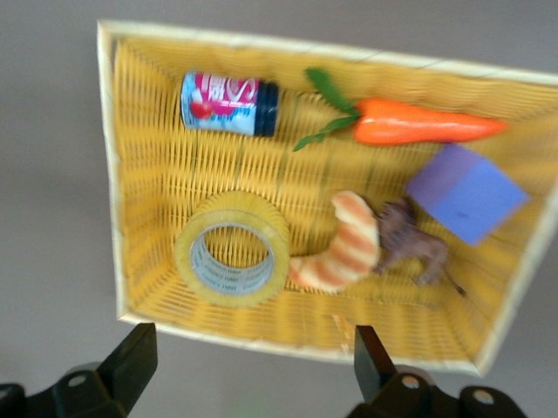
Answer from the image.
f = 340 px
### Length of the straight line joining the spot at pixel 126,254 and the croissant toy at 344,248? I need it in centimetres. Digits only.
21.3

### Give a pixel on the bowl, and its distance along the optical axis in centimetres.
not found

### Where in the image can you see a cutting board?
no cutting board visible

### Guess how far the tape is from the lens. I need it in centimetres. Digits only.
30.5

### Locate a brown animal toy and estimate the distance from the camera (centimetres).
410,248, 33.3 cm

